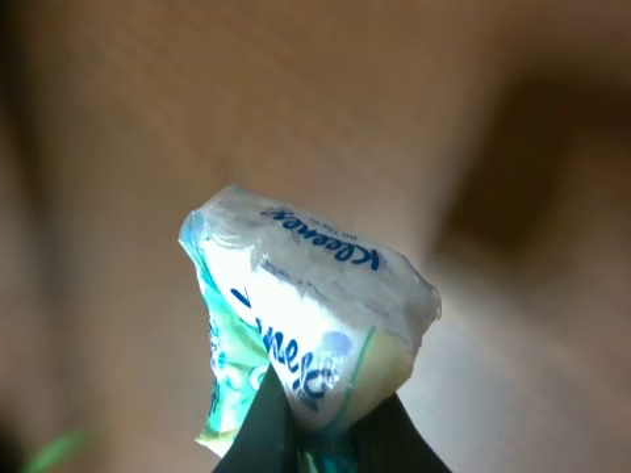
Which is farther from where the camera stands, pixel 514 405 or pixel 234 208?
pixel 514 405

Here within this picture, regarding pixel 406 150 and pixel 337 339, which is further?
pixel 406 150

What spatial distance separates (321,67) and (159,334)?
0.189 metres

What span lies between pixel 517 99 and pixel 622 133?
0.032 metres

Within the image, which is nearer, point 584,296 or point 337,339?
point 337,339

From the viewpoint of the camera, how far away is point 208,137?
22.2 centimetres

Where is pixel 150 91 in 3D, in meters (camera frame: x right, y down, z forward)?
(-0.095, -0.083, 0.243)

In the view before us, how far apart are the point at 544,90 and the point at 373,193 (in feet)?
0.225

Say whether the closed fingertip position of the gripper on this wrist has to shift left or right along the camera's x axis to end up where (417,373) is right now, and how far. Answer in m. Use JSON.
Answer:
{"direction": "right", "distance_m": 0.042}

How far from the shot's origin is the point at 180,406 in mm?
265

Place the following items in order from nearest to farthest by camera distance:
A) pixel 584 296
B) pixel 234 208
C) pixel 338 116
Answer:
pixel 234 208, pixel 584 296, pixel 338 116

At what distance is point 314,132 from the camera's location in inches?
7.24

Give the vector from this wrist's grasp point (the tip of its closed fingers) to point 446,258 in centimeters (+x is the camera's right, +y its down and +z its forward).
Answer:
(5.0, -2.6, 6.4)

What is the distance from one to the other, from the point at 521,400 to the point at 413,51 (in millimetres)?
131

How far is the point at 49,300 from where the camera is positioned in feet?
1.149

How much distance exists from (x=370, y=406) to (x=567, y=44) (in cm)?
12.5

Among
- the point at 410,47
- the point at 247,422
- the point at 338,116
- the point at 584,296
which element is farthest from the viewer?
the point at 338,116

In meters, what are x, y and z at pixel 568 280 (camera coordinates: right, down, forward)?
(0.081, 0.014, 0.137)

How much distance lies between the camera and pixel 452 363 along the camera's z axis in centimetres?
16.3

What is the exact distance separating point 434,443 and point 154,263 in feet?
0.607

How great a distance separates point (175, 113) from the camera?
0.234 m

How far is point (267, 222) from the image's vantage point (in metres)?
0.093

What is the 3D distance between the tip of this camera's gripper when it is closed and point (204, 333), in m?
0.162

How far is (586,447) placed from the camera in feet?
0.460

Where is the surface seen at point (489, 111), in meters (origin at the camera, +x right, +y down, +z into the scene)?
(0.059, -0.042, 0.144)

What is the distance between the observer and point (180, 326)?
0.255 m

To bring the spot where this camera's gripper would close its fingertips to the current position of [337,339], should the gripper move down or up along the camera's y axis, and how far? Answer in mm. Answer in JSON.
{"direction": "up", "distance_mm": 17}
